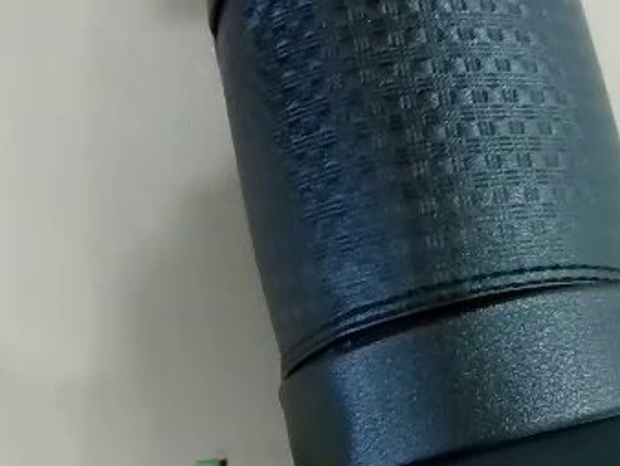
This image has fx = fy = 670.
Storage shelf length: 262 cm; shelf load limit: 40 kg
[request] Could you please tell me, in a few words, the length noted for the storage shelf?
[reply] 262 cm
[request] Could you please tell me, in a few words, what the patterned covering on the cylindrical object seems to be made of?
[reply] Leather or imitation leather
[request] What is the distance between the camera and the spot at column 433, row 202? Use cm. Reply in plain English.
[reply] The estimated depth of the spot at column 433, row 202 from the camera is 10 cm.
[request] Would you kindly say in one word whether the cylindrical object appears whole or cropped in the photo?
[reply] Cropped
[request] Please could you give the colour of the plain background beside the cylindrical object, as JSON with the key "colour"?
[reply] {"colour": "beige"}
